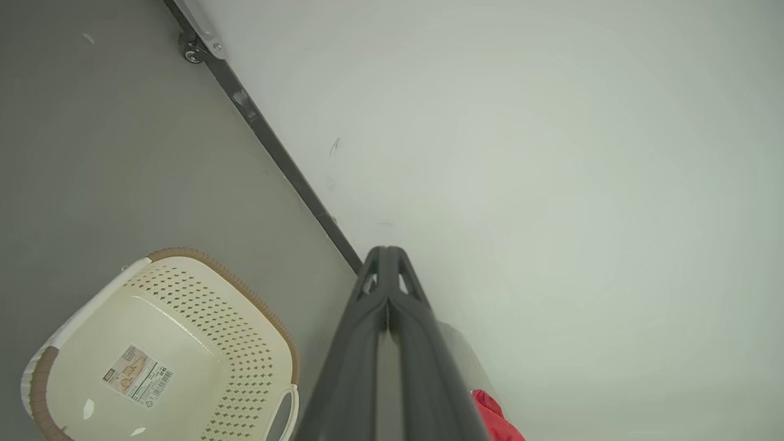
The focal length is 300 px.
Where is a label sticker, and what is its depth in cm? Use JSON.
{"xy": [137, 377], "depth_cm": 40.8}
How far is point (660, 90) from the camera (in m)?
0.600
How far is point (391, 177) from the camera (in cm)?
80.6
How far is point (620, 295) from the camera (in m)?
0.921
